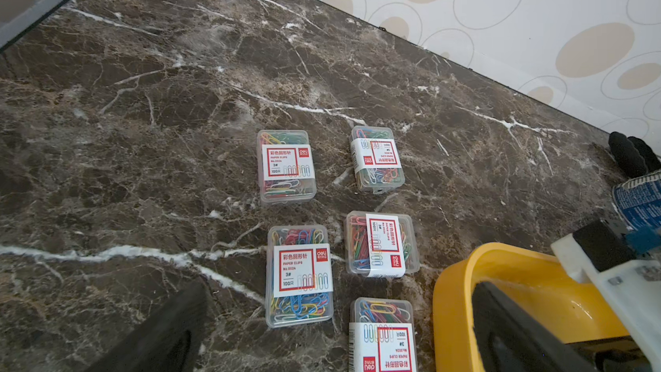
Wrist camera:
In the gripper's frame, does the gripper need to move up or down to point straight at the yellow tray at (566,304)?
Go down.
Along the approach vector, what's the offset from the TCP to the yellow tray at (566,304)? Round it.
14 centimeters in the pointing direction.
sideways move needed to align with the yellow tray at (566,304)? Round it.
Just about 27 centimeters to the right.
